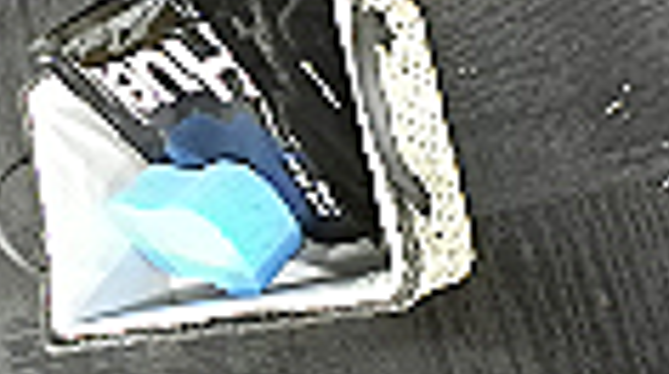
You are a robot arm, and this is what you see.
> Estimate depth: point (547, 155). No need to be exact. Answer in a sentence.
I'd estimate 45cm.
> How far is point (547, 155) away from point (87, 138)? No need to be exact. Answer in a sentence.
They're about 48cm apart.
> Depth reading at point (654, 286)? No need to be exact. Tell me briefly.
Estimated at 41cm.
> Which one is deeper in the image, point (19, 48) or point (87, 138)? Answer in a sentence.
Point (19, 48) sits farther back.
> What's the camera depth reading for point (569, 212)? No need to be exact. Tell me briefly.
44cm or so.
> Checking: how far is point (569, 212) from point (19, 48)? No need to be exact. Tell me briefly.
84cm or so.
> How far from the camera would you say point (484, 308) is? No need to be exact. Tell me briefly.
47cm, roughly.
